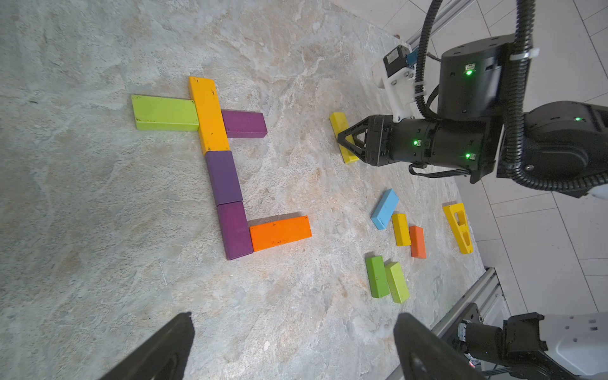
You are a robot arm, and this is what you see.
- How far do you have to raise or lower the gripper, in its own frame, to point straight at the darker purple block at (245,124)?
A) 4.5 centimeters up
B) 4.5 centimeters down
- A
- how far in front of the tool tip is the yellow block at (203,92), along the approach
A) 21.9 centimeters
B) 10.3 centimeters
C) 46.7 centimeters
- A
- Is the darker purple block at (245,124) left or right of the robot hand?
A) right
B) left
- B
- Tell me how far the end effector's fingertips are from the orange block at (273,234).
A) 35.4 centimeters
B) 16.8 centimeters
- B
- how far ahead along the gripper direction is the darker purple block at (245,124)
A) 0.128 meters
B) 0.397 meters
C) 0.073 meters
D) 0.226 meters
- D
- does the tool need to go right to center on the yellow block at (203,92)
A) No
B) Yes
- A
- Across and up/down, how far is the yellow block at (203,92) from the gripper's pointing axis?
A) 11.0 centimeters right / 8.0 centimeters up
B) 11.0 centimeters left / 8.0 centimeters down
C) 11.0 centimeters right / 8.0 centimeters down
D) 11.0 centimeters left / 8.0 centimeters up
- D
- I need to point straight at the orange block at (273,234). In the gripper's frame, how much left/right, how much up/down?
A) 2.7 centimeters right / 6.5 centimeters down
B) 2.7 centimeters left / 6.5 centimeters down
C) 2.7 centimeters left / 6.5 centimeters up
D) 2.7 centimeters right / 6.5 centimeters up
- B
